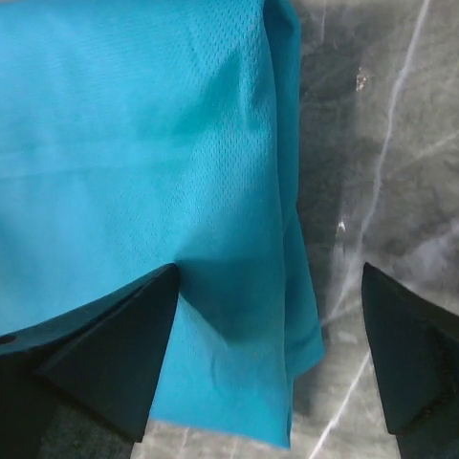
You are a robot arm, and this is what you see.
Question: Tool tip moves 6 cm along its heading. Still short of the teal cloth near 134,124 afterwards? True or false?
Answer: false

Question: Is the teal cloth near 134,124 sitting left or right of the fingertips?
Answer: left

